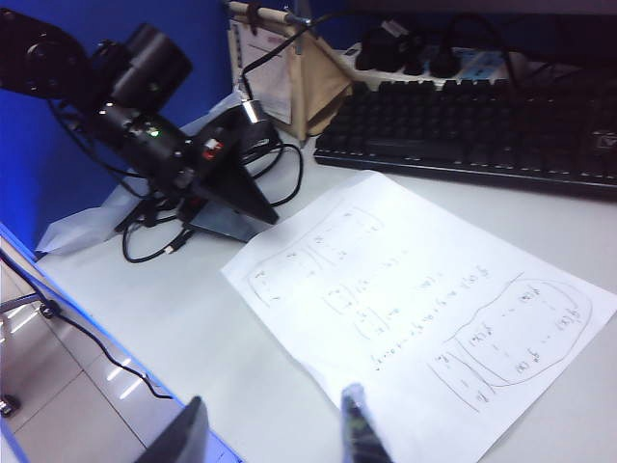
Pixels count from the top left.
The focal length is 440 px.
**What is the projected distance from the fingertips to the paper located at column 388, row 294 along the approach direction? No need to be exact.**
0.24m

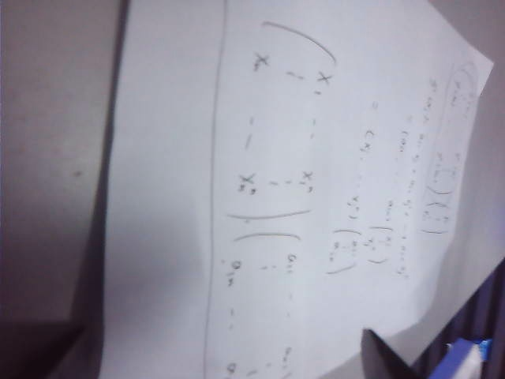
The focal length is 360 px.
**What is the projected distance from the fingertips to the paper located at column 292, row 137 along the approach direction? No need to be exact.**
0.08m

